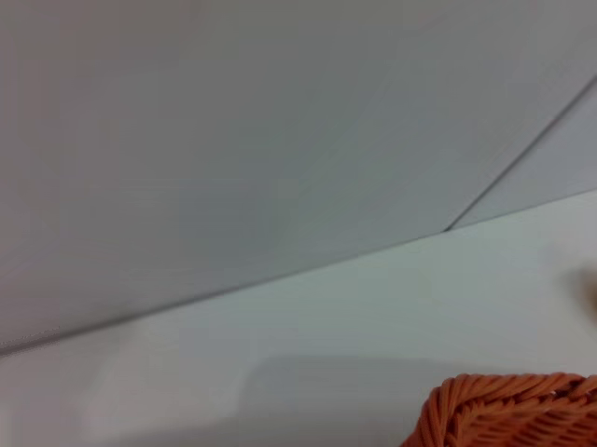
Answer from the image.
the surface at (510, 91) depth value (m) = 0.29
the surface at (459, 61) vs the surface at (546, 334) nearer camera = surface at (459, 61)
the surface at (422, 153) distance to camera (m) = 0.30
